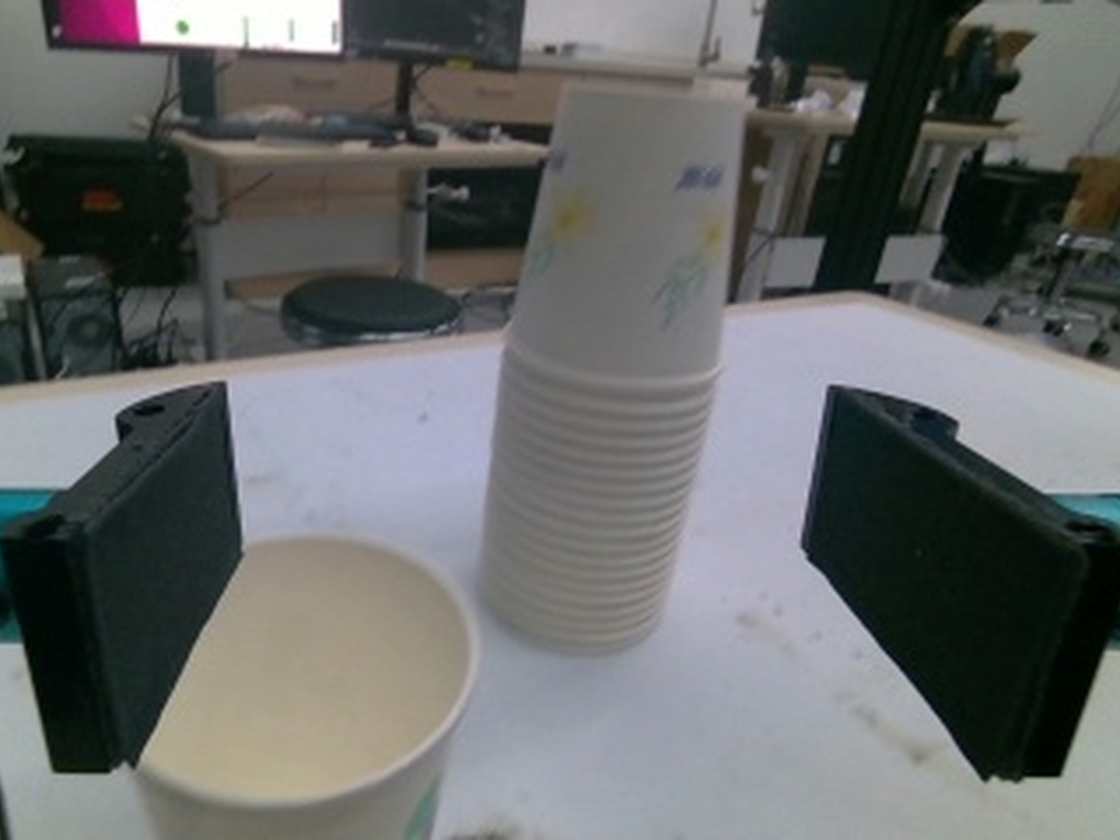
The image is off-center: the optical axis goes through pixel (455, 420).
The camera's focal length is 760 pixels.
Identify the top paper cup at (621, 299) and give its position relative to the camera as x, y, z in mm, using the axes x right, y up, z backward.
(47, 34, -216)
